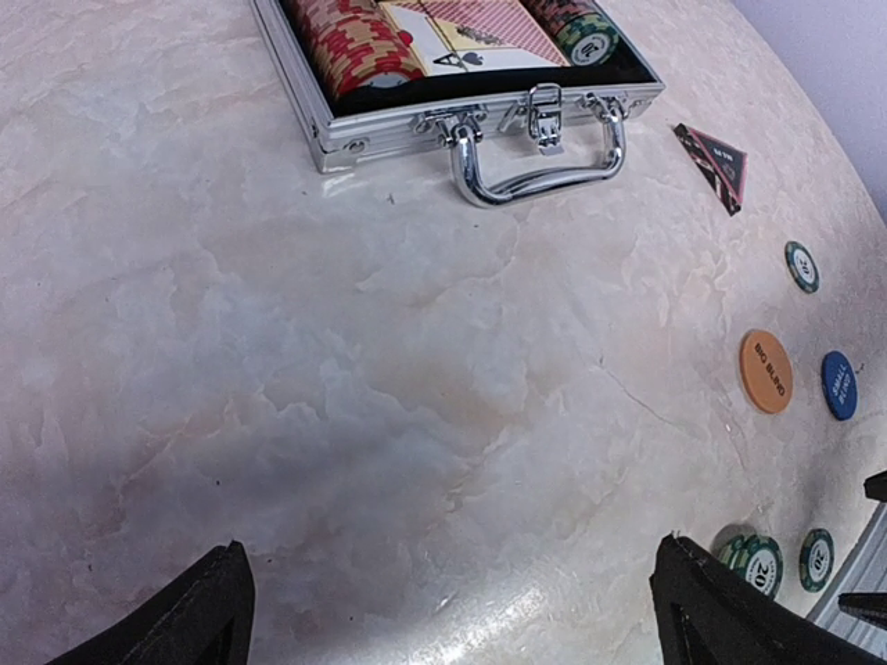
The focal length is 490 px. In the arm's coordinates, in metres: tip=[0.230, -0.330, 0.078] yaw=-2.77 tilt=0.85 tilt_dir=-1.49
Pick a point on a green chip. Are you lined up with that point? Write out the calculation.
Green chip: at (818, 550)
Where the gripper would land if it went straight down: (386, 547)
Gap right in the picture ≈ 0.255 m
Gap up in the picture ≈ -0.038 m
Picture right, in the arm's axes = (cos(yaw), sin(yaw)) = (cos(-2.77), sin(-2.77)) = (-0.932, -0.363)
Picture up, in the arm's axes = (-sin(yaw), cos(yaw)) = (0.363, -0.932)
Move = gap right · picture right + gap up · picture up = 0.255 · (-0.932, -0.363) + (-0.038) · (0.363, -0.932) = (-0.251, -0.057) m
Goal = tip + move = (0.230, -0.330) + (-0.251, -0.057) = (-0.021, -0.387) m
Length of the move = √((-0.251)² + (-0.057)²) = 0.257 m
Lined up (within 0.02 m)? 0.257 ≥ 0.02, so no
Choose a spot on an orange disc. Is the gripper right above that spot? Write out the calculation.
Orange disc: at (765, 366)
Where the gripper would land if it went straight down: (386, 547)
Gap right in the picture ≈ 0.211 m
Gap up in the picture ≈ 0.076 m
Picture right, in the arm's axes = (cos(yaw), sin(yaw)) = (cos(-2.77), sin(-2.77)) = (-0.932, -0.363)
Picture up, in the arm's axes = (-sin(yaw), cos(yaw)) = (0.363, -0.932)
Move = gap right · picture right + gap up · picture up = 0.211 · (-0.932, -0.363) + 0.076 · (0.363, -0.932) = (-0.169, -0.147) m
Goal = tip + move = (0.230, -0.330) + (-0.169, -0.147) = (0.061, -0.477) m
Length of the move = √((-0.169)² + (-0.147)²) = 0.224 m
Lined up (within 0.02 m)? 0.224 ≥ 0.02, so no
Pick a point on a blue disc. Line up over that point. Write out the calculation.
Blue disc: at (839, 380)
Where the gripper would land if it went straight down: (386, 547)
Gap right in the picture ≈ 0.304 m
Gap up in the picture ≈ 0.069 m
Picture right, in the arm's axes = (cos(yaw), sin(yaw)) = (cos(-2.77), sin(-2.77)) = (-0.932, -0.363)
Picture up, in the arm's axes = (-sin(yaw), cos(yaw)) = (0.363, -0.932)
Move = gap right · picture right + gap up · picture up = 0.304 · (-0.932, -0.363) + 0.069 · (0.363, -0.932) = (-0.258, -0.175) m
Goal = tip + move = (0.230, -0.330) + (-0.258, -0.175) = (-0.028, -0.505) m
Length of the move = √((-0.258)² + (-0.175)²) = 0.312 m
Lined up to begin with (within 0.02 m)? 0.312 ≥ 0.02, so no
